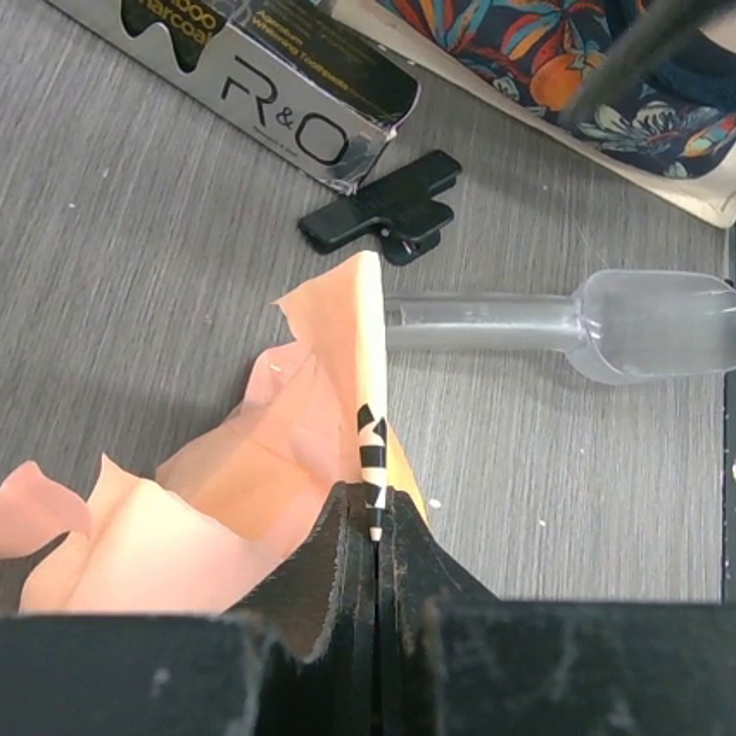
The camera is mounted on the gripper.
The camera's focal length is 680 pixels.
Relative to the camera, the black clip sits at a depth of 33.6 centimeters.
With respect to the gripper tips, the lateral displacement of the bag @ x=707, y=133 is 18.4 centimeters to the right.
The z-distance from the camera to the bag @ x=707, y=133 is 37.6 centimeters.
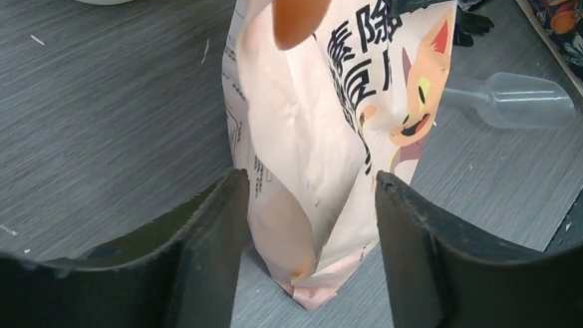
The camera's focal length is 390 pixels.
Relative to the camera, the translucent scoop sits at a depth of 41.3 centimeters.
With respect to the gripper tips, the lateral displacement of the translucent scoop is 20.7 centimeters to the right.
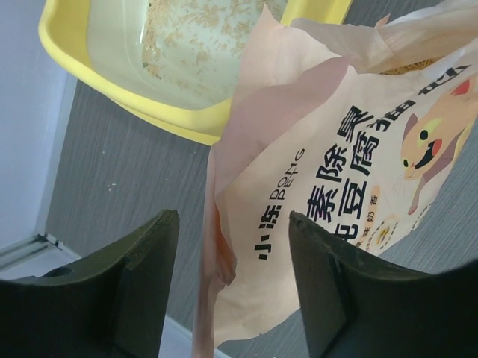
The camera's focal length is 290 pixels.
Relative to the camera, the litter box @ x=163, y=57 sits at a depth of 39.8 centimeters.
With respect to the gripper tips, the lateral displacement of the bag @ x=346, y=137 is 6.8 centimeters to the right.
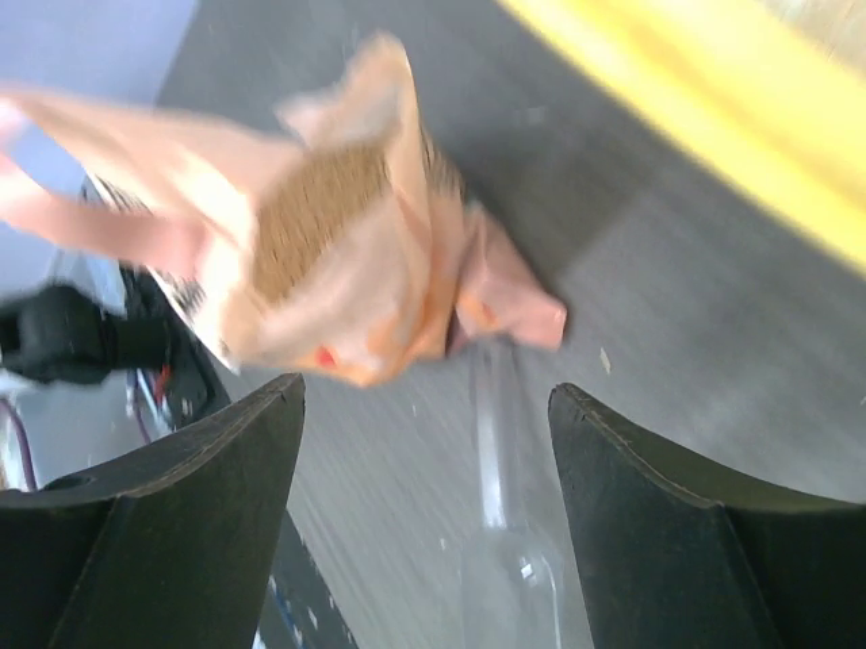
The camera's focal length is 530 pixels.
Relative to the camera, the translucent scoop sits at a depth of 34.0 centimeters.
With respect to the gripper tips, the lateral displacement of the bag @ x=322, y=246 is 4.2 centimeters to the left.
